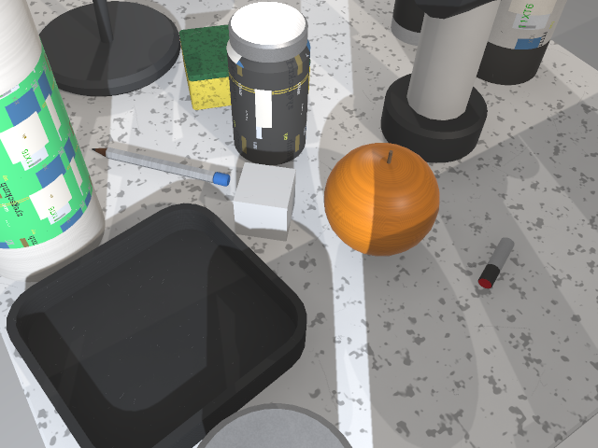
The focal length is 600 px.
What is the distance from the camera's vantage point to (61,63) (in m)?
0.540

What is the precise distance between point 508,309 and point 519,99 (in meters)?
0.231

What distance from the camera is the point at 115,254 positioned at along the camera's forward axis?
414 mm

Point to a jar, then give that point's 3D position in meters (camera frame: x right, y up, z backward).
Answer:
(268, 81), at (-0.021, 0.100, -0.419)

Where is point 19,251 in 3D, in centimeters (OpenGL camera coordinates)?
(-18.2, -1.8, -38.9)

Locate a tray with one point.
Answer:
(158, 332)

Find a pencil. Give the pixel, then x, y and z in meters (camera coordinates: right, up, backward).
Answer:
(164, 165), at (-0.107, 0.047, -0.478)

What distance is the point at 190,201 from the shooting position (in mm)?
467

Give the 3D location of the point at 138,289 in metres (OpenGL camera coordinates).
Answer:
(-0.111, -0.045, -0.413)

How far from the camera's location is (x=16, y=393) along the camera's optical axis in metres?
1.292

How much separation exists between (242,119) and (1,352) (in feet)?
3.781

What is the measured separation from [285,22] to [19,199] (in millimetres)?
210

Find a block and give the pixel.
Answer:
[264,201]

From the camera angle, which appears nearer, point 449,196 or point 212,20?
point 449,196

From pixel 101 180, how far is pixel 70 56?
146 millimetres

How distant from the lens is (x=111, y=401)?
36.3cm

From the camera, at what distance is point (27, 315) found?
386 millimetres

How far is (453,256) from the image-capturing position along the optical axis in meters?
0.442

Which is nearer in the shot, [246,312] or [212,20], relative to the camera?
[246,312]

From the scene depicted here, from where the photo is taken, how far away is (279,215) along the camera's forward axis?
0.423 meters

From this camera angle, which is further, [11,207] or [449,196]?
[449,196]
